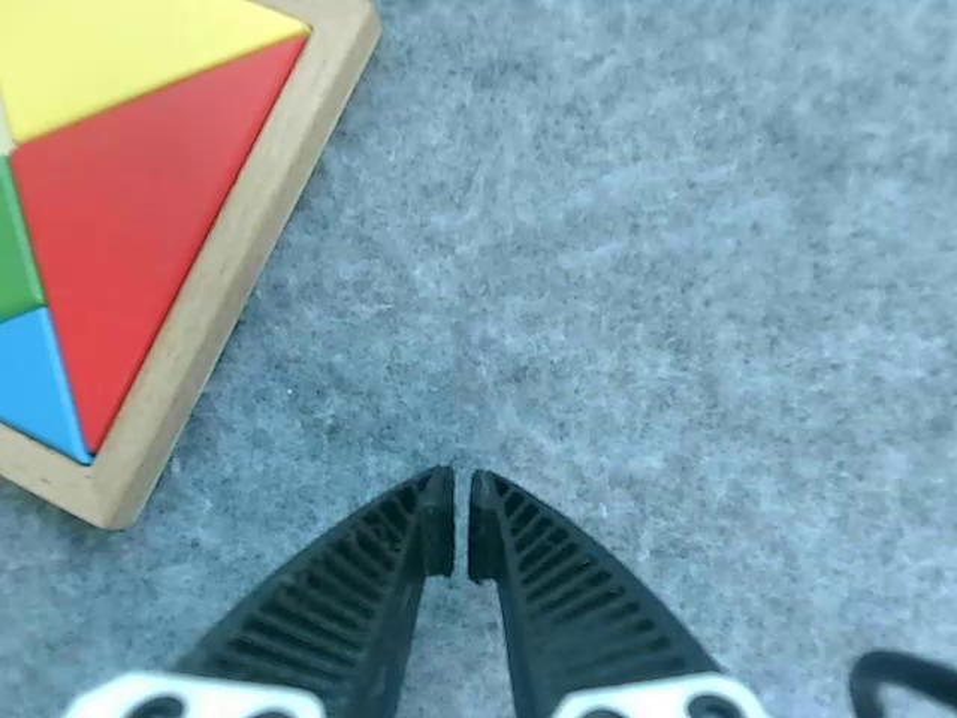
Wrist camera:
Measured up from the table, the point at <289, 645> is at 0.052 metres.
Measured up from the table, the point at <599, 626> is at 0.047 metres.
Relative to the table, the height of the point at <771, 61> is 0.000 metres.
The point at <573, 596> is 0.042 metres above the table.
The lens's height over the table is 0.139 metres.
